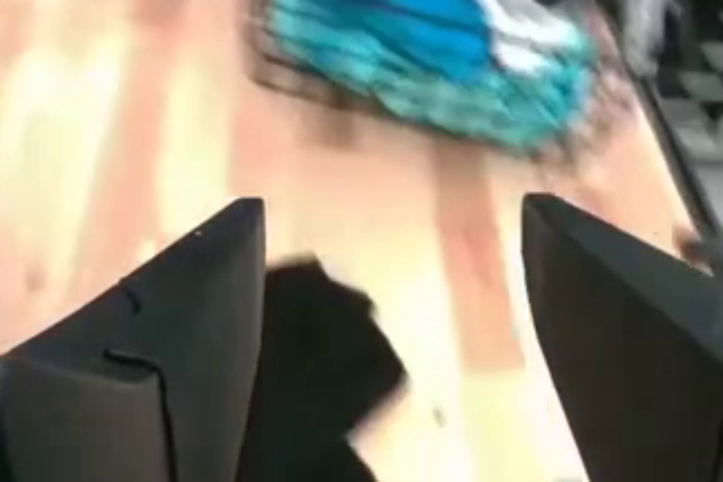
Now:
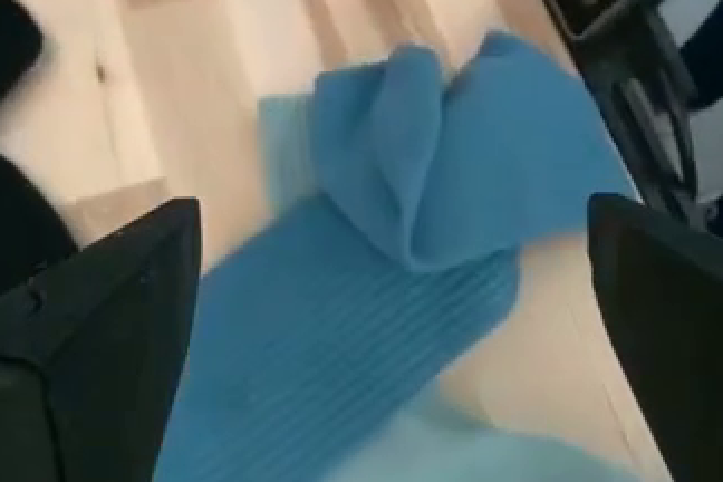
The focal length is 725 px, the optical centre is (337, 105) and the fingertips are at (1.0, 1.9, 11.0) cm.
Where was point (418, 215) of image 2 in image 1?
out of view
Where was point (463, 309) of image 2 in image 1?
out of view
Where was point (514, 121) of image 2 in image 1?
out of view
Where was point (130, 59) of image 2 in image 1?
[461, 411]
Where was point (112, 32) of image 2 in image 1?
[450, 385]
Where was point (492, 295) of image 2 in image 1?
out of view
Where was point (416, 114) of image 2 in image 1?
out of view
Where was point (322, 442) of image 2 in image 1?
out of view
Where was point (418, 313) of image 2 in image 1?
out of view
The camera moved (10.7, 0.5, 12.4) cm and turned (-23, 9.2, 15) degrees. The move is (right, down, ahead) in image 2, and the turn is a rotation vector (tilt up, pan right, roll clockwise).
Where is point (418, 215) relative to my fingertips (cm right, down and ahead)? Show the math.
Match in image 1: out of view, so can't triangulate
Depth by eye ≈ 26.4 cm
Right of the camera = (x − centre x) × depth / focal length = (418 − 337) × 26.4 / 725 = 2.9 cm
Down from the camera = (y − centre y) × depth / focal length = (215 − 105) × 26.4 / 725 = 4.0 cm
From the fingertips = (right, down, depth) − fingertips = (2.9, 4.0, 26.4) − (1.0, 1.9, 11.0) = (1.9, 2.1, 15.4) cm
Would the fingertips close on that exact spot? no
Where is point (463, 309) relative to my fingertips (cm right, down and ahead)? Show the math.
Match in image 1: out of view, so can't triangulate
Depth by eye ≈ 26.9 cm
Right of the camera = (x − centre x) × depth / focal length = (463 − 337) × 26.9 / 725 = 4.7 cm
Down from the camera = (y − centre y) × depth / focal length = (309 − 105) × 26.9 / 725 = 7.6 cm
From the fingertips = (right, down, depth) − fingertips = (4.7, 7.6, 26.9) − (1.0, 1.9, 11.0) = (3.7, 5.7, 15.9) cm
Would the fingertips close on that exact spot? no
